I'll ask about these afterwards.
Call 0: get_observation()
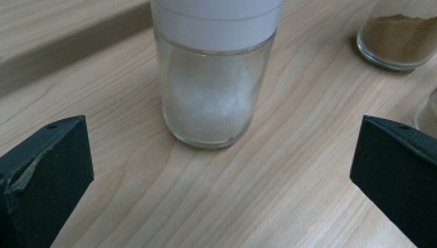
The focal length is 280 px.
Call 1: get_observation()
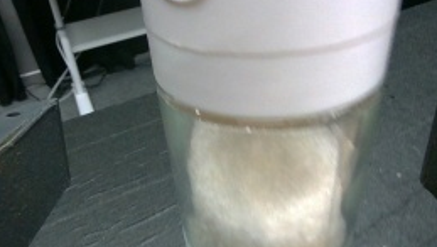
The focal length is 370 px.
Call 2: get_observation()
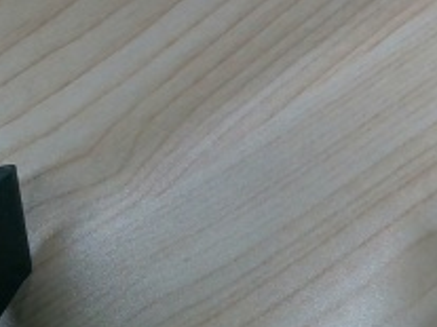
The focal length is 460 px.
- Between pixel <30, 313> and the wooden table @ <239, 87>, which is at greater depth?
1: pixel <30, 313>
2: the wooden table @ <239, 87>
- 2
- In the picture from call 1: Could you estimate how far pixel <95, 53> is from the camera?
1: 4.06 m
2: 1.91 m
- 2
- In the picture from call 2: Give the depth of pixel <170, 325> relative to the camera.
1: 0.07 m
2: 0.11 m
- 2
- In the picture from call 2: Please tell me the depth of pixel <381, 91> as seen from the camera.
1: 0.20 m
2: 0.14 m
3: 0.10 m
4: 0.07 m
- 2
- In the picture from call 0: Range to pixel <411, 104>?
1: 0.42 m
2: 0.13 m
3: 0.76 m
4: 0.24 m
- 4
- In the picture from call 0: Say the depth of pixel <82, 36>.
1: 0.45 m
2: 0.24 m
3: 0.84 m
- 2
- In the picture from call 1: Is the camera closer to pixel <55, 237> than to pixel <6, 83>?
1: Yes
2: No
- 1
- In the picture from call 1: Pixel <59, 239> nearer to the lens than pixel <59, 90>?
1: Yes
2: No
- 1
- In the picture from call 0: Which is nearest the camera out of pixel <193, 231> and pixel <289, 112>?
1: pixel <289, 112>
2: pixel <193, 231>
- 2
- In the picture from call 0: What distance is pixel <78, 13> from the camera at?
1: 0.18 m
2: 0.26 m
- 2
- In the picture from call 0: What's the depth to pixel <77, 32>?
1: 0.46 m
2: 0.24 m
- 2
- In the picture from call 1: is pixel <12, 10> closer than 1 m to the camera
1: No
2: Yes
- 1
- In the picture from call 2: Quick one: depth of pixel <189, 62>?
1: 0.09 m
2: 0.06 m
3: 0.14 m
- 3
